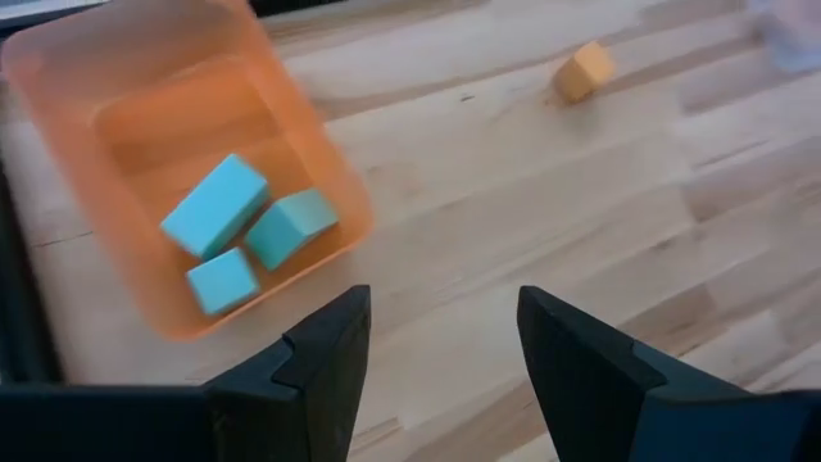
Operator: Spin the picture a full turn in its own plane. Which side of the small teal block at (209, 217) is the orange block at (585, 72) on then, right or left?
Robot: Right.
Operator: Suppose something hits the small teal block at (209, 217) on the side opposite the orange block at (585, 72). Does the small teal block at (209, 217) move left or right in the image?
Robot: Right.
